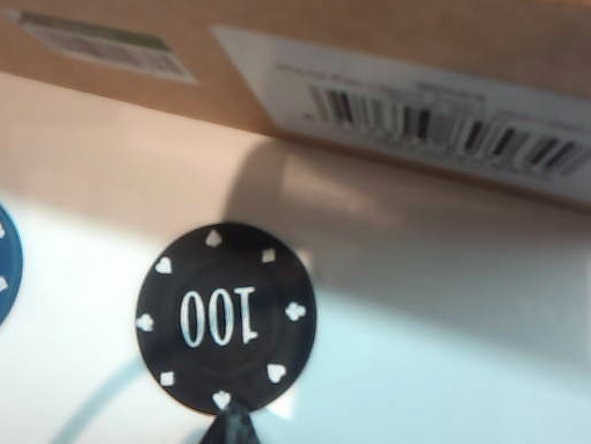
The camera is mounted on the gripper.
> Left or right: which way must the jaws travel to line up with the long brown rectangular box at (501, 79)?
right
> Along the approach axis only, how far from the fingertips to the black chip at (225, 322) in cm? Round it. Leave out the unit.
2
> in my own camera frame should I move up or down so I'm pointing straight at the long brown rectangular box at (501, 79)
up
> please estimate depth for the long brown rectangular box at (501, 79)
Measure in cm. Round it. Leave out the unit.
6
